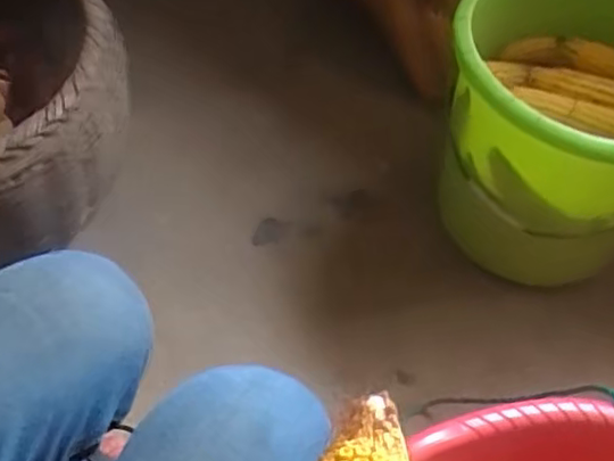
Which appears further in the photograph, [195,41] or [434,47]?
[195,41]

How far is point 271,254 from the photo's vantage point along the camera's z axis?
1006mm

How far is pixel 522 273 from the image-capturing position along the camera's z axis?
0.916 m

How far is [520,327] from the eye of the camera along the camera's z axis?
0.905m

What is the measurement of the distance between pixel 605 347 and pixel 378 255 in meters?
0.311

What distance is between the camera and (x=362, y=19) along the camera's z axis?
130.0 cm

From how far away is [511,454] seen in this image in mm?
578

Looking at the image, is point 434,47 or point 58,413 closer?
point 58,413

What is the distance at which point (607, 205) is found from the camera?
31.51 inches

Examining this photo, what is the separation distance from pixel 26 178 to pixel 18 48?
1.110ft

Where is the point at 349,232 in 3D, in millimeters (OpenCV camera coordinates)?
(61, 3, 1016)

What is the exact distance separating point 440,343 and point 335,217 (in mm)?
236

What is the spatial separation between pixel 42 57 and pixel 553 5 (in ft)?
2.268

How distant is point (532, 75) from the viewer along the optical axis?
88.2 cm

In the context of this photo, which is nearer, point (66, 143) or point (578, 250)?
point (66, 143)

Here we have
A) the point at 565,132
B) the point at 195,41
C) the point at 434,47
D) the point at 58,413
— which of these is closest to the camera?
the point at 58,413

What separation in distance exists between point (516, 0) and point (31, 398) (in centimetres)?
77.3

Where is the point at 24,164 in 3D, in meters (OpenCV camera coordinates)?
(-0.280, -0.066, 0.698)

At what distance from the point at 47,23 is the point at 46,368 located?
26.15 inches

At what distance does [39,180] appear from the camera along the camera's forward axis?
73.0cm

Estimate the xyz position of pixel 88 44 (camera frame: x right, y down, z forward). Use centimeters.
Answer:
(-23.8, -20.2, 76.2)

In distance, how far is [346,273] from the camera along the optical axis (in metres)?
0.987

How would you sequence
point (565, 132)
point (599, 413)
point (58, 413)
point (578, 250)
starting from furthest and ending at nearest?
point (578, 250) > point (565, 132) > point (599, 413) > point (58, 413)
